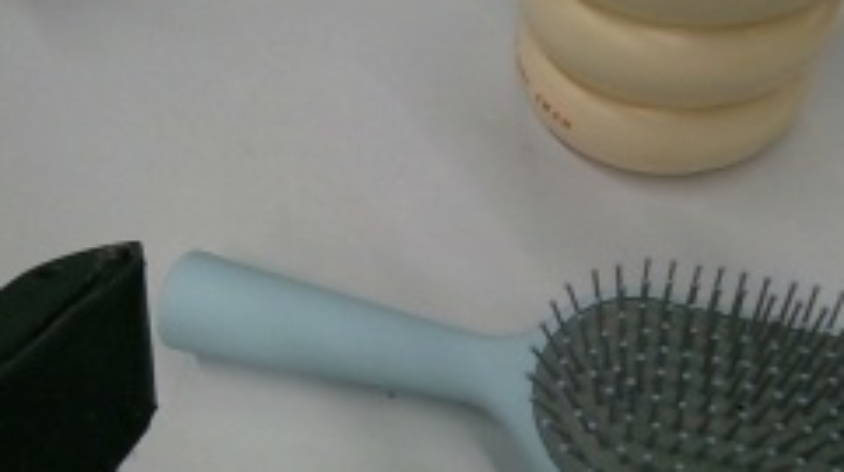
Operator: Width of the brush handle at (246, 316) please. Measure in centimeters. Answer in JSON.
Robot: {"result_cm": 2.3}
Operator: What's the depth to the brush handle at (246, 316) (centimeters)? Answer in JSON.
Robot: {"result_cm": 22.2}
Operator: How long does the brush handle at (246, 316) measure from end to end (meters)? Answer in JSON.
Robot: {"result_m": 0.099}
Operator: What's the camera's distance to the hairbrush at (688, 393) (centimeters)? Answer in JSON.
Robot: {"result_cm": 19.2}
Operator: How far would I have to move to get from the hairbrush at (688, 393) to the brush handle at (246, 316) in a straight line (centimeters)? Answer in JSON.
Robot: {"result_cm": 12.4}
